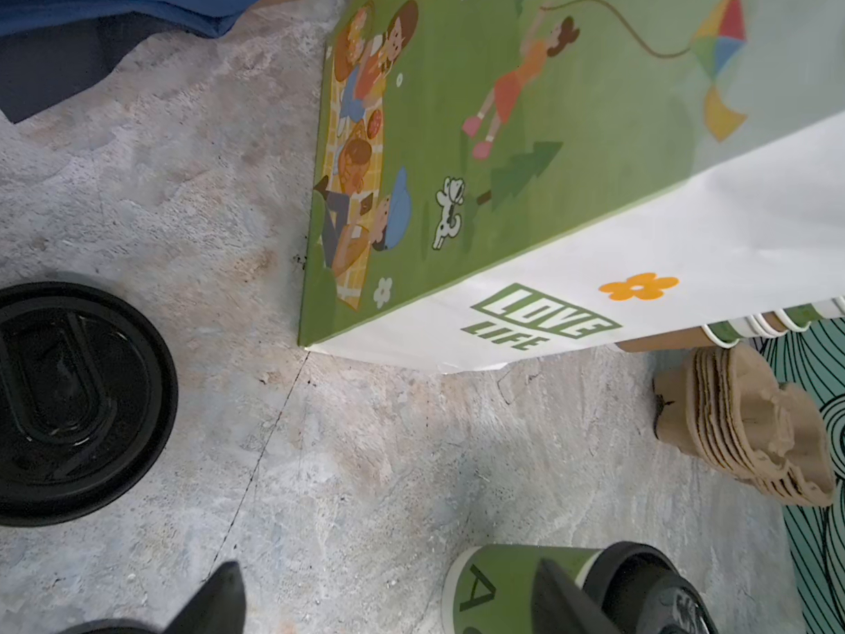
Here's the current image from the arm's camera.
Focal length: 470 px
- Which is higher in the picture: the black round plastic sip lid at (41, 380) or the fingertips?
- In the picture, the black round plastic sip lid at (41, 380) appears higher than the fingertips.
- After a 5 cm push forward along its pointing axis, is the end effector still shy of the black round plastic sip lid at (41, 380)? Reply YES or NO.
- YES
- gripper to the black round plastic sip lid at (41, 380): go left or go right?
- The black round plastic sip lid at (41, 380)? left.
